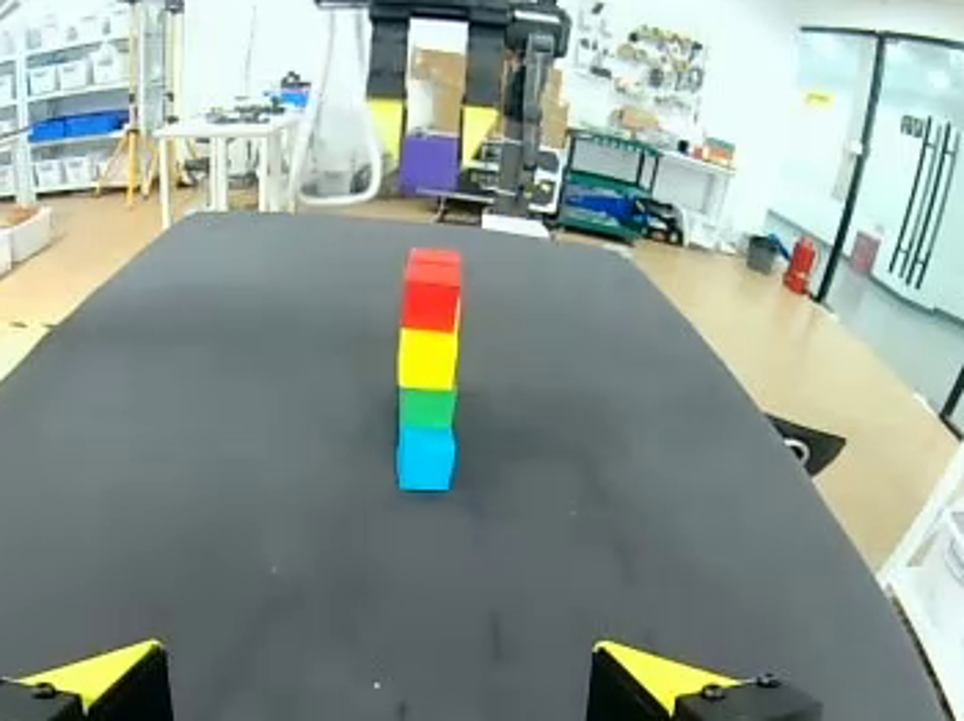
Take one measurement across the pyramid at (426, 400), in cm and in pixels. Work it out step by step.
Physical size ≈ 14.2 cm
Edges: (424, 491), (431, 249)
Size in the image = √((431 − 424)² + (491 − 249)²) = 242 px
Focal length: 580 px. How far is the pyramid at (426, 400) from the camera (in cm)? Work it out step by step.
Depth = focal length × physical size / size in the image = 580 × 14.2 / 242 = 34.0 cm
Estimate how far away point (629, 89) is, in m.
3.443
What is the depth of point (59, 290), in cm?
255.2
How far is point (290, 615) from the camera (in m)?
0.266
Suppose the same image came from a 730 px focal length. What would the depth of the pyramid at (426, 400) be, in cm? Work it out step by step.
Depth = focal length × physical size / size in the image = 730 × 14.2 / 242 = 42.8 cm
